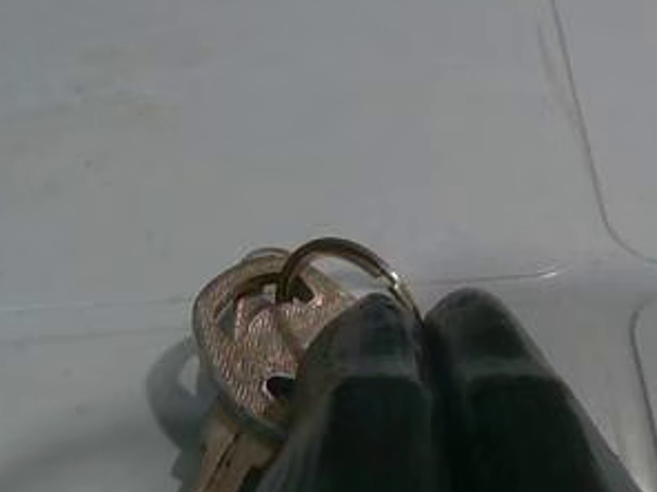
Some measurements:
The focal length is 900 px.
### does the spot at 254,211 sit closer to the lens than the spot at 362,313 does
no

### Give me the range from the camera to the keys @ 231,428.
approx. 10.2 centimetres

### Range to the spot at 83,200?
approx. 14.2 centimetres

